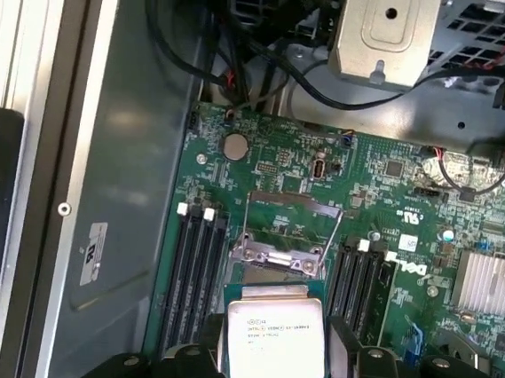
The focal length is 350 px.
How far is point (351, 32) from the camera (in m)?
0.184
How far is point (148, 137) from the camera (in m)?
0.207
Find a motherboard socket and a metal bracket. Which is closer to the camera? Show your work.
Motherboard socket: pixel (272, 256), depth ≈ 26.4 cm
Metal bracket: pixel (383, 40), depth ≈ 18.3 cm
Depths: 18.3 < 26.4
Answer: metal bracket
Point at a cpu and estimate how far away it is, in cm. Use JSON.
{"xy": [275, 346], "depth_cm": 14.0}
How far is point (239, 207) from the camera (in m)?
0.274
